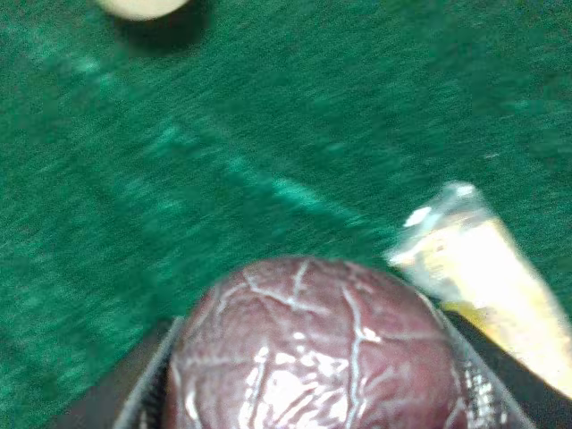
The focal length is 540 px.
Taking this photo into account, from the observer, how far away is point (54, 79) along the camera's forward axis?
0.268m

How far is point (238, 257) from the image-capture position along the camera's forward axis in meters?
0.271

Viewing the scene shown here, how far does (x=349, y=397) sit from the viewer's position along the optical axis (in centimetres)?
7.9

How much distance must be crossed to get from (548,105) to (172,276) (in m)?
0.208

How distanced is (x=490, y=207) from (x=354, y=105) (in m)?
0.086

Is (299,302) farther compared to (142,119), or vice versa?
(142,119)

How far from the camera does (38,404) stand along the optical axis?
0.267m

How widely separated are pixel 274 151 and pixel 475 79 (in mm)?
108

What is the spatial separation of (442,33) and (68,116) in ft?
0.625

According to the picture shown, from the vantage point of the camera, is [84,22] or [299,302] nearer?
[299,302]

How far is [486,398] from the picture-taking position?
8.4cm

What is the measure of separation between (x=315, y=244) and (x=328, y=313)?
0.186m

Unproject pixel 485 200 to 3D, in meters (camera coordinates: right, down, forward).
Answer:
(0.100, -0.007, 0.277)

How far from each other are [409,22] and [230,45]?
91 mm

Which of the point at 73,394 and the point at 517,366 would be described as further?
the point at 73,394

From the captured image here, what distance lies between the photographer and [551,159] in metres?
0.278

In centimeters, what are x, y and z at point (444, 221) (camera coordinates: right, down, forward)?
(7.3, 0.3, 25.4)

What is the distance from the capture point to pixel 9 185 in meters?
0.267

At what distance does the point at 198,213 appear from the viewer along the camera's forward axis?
27.0 cm

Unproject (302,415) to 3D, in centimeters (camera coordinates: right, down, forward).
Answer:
(0.2, 2.9, 7.8)

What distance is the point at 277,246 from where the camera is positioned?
0.272 m
